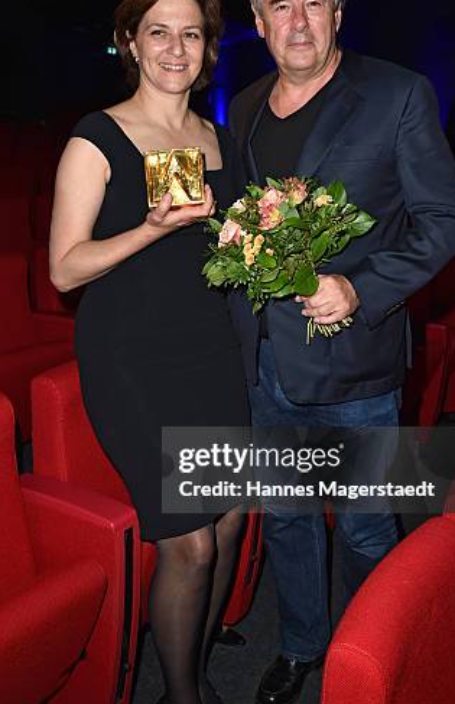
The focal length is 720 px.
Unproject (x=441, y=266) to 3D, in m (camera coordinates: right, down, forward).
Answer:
(0.51, -0.20, 1.68)

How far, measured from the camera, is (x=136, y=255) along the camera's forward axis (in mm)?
1623

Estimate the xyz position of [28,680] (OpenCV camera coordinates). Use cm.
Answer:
(-41, 67, 150)

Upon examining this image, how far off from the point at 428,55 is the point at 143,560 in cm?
1080

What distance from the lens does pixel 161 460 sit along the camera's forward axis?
1.67 metres

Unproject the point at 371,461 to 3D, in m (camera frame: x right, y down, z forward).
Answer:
(0.38, 0.29, 1.88)

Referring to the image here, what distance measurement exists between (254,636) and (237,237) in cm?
144

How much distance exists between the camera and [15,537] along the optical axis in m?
1.70

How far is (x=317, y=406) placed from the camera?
1878 millimetres

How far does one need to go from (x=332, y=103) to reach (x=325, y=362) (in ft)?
2.10

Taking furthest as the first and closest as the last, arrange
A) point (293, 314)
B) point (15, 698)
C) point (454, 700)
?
1. point (293, 314)
2. point (15, 698)
3. point (454, 700)

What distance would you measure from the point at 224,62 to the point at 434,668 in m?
16.0

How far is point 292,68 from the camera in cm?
179

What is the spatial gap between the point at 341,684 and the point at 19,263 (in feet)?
9.37

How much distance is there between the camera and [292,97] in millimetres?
1885

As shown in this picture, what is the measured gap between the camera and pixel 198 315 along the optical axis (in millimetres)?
1692

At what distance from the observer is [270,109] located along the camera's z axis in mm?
1939

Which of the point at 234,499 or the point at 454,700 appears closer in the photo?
the point at 454,700

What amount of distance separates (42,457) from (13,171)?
587cm

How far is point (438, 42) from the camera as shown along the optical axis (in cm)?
1069

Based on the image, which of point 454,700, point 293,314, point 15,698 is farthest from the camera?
point 293,314

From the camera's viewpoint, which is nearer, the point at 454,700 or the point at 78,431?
the point at 454,700
